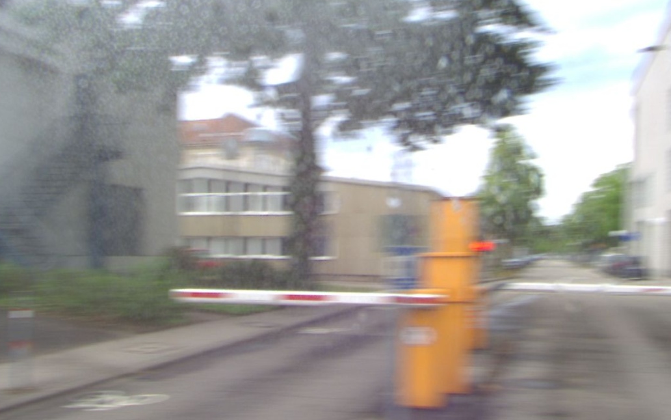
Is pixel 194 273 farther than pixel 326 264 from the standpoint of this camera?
No

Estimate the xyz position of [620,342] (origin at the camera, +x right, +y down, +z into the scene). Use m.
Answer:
(4.87, 2.17, 10.74)

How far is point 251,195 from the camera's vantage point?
38.5m

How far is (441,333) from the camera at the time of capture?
18.3 feet

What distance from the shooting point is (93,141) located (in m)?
20.1

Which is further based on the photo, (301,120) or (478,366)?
(301,120)

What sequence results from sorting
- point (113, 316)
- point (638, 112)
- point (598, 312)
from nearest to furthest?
1. point (113, 316)
2. point (598, 312)
3. point (638, 112)

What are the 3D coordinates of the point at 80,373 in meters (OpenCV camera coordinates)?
(-3.04, 1.87, 7.53)

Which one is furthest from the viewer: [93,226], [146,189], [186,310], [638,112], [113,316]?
[638,112]

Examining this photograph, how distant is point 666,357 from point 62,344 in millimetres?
8877

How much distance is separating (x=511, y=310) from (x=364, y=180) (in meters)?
19.6

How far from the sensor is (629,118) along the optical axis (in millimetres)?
72229

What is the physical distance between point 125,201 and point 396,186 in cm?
1707

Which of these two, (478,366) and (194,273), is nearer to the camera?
(478,366)

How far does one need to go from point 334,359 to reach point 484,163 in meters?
40.2

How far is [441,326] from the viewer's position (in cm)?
551

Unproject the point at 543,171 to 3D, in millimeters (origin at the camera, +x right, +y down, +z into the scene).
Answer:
(15356, -2683, 47286)

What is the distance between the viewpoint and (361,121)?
75.6 feet

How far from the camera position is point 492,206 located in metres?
42.5

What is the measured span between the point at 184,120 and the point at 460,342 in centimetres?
2090

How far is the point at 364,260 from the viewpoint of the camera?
35.7 m

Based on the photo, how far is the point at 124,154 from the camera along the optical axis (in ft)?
64.7

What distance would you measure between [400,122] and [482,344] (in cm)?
1466
